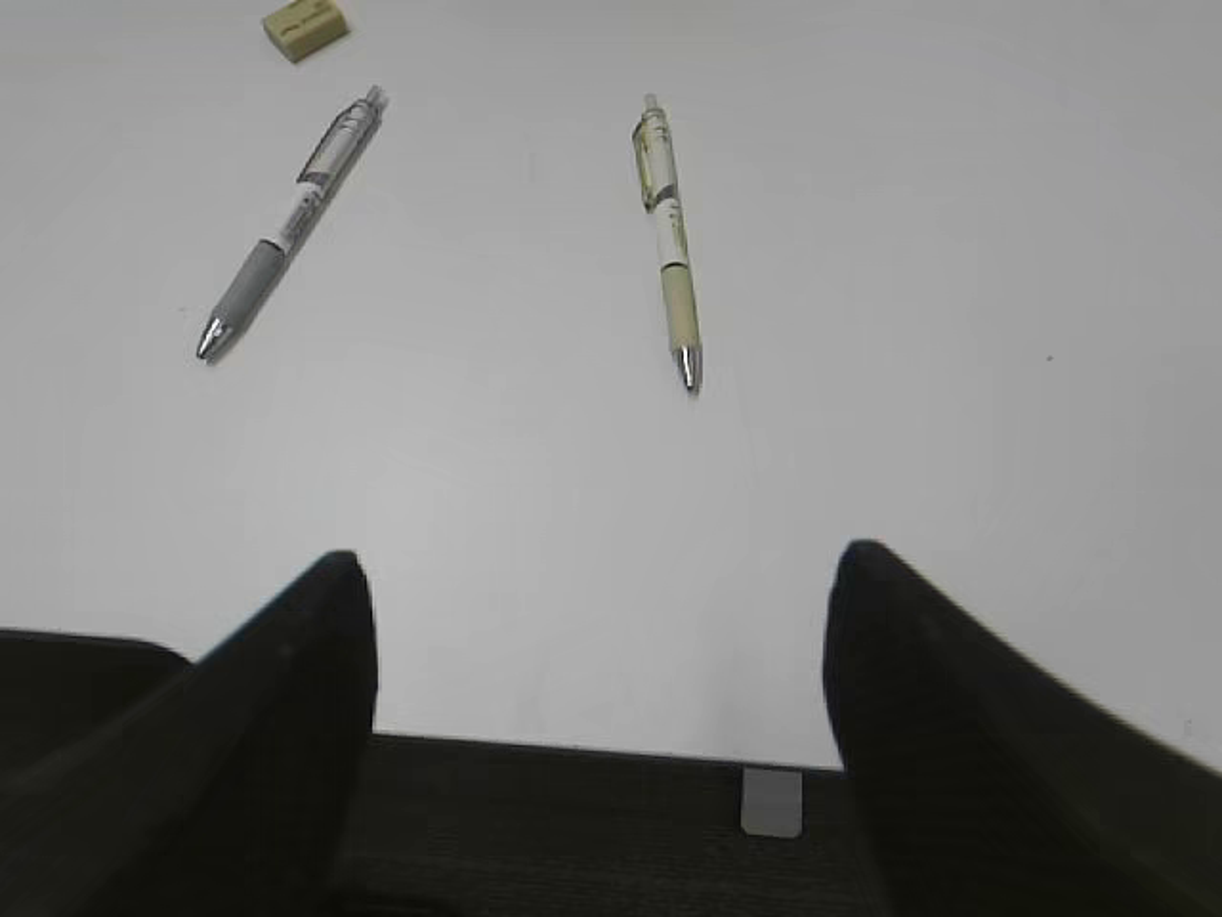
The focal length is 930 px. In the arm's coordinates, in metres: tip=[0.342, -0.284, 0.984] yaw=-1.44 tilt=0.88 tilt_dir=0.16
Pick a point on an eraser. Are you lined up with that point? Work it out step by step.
Eraser: pixel (294, 37)
Spot straight below the gripper: (628, 847)
Error right in the picture ≈ -0.139 m
Error up in the picture ≈ 0.312 m
Picture right, in the arm's axes = (cos(yaw), sin(yaw)) = (cos(-1.44), sin(-1.44)) = (0.130, -0.991)
Picture up, in the arm's axes = (-sin(yaw), cos(yaw)) = (0.991, 0.130)
Move = error right * picture right + error up * picture up = -0.139 * (0.130, -0.991) + 0.312 * (0.991, 0.130) = (0.291, 0.178) m
Goal = tip + move = (0.342, -0.284) + (0.291, 0.178) = (0.633, -0.106) m
Distance to move = sqrt(0.291^2 + 0.178^2) = 0.341 m
Lined up (within 0.02 m)? 0.341 >= 0.02, so no
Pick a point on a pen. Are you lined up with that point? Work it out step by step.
Pen: pixel (354, 125)
Spot straight below the gripper: (628, 847)
Error right in the picture ≈ -0.108 m
Error up in the picture ≈ 0.263 m
Picture right, in the arm's axes = (cos(yaw), sin(yaw)) = (cos(-1.44), sin(-1.44)) = (0.130, -0.991)
Picture up, in the arm's axes = (-sin(yaw), cos(yaw)) = (0.991, 0.130)
Move = error right * picture right + error up * picture up = -0.108 * (0.130, -0.991) + 0.263 * (0.991, 0.130) = (0.247, 0.141) m
Goal = tip + move = (0.342, -0.284) + (0.247, 0.141) = (0.589, -0.143) m
Distance to move = sqrt(0.247^2 + 0.141^2) = 0.284 m
Lined up (within 0.02 m)? 0.284 >= 0.02, so no
